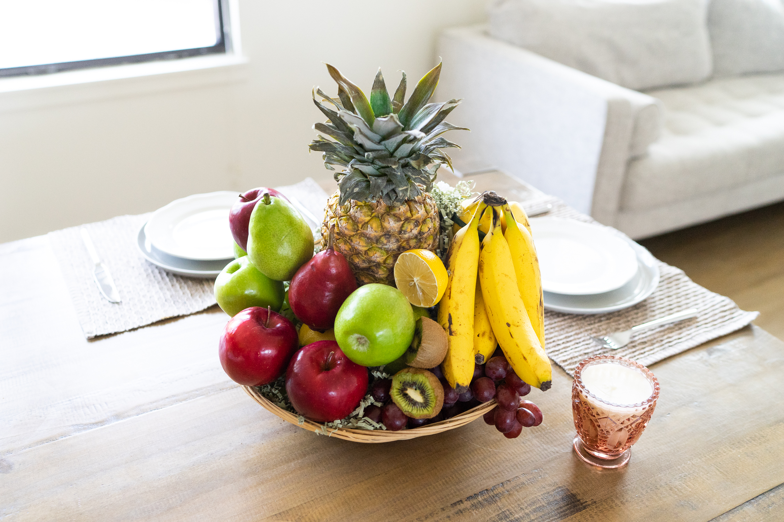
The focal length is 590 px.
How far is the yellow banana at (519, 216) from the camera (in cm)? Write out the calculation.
Edge pixels: (507, 202), (531, 235)
True size ≈ 6.2 cm
Size in the image = √((531 − 507)² + (235 − 202)²) = 41 px
Depth = focal length × true size ÷ size in the image = 590 × 6.2 ÷ 41 = 89.2 cm
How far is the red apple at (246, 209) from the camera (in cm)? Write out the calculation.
Edge pixels: (277, 190), (235, 241)
True size ≈ 10.1 cm
Size in the image = √((277 − 235)² + (241 − 190)²) = 66 px
Depth = focal length × true size ÷ size in the image = 590 × 10.1 ÷ 66 = 90.3 cm
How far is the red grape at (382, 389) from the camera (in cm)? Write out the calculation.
Edge pixels: (381, 378), (381, 402)
True size ≈ 3.0 cm
Size in the image = 402 − 378 = 24 px
Depth = focal length × true size ÷ size in the image = 590 × 3.0 ÷ 24 = 73.8 cm
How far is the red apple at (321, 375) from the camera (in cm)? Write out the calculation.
Edge pixels: (285, 381), (368, 381)
True size ≈ 9.8 cm
Size in the image = 368 − 285 = 83 px
Depth = focal length × true size ÷ size in the image = 590 × 9.8 ÷ 83 = 69.7 cm
